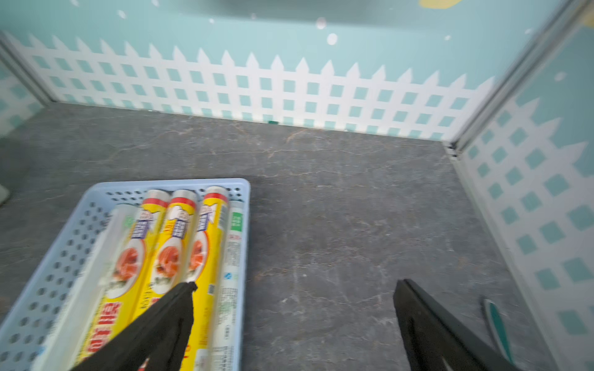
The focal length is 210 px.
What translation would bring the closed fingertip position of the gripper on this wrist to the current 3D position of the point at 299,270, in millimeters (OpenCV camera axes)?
(11, 91, 253)

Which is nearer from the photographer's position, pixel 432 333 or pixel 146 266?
pixel 432 333

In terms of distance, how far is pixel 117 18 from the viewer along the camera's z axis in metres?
0.457

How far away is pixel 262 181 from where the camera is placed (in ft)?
1.512

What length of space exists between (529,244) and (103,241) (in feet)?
2.438

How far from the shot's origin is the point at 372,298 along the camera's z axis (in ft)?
1.080

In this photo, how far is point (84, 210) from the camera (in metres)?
0.316

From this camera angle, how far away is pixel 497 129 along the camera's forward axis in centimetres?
48.9

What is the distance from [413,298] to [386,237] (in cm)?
34.5

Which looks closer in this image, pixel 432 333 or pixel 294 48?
pixel 432 333

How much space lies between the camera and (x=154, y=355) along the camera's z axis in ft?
0.278

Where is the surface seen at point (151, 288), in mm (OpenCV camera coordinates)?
(-172, 124, 254)

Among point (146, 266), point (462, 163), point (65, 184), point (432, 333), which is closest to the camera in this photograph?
point (432, 333)

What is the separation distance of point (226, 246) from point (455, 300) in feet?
1.222

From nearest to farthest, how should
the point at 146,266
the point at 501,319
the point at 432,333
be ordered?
the point at 432,333 < the point at 146,266 < the point at 501,319

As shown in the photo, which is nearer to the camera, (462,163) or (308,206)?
(308,206)

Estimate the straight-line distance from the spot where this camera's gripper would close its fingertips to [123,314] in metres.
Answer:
0.259

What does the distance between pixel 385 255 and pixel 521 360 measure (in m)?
0.205

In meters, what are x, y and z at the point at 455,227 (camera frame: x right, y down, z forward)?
(0.326, 0.087, 0.414)

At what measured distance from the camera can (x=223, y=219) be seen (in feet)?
1.052

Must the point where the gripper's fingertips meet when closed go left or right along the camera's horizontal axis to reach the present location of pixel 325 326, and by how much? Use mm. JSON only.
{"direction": "right", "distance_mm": 48}

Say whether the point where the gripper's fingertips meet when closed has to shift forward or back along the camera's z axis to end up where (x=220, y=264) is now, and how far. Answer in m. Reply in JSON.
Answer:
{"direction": "forward", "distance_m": 0.203}

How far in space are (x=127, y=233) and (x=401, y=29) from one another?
24.19 inches

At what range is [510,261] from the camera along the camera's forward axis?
389 mm

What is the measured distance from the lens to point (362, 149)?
21.10 inches

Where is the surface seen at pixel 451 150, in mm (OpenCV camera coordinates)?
(440, -78, 575)

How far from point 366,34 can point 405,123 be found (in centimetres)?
25.4
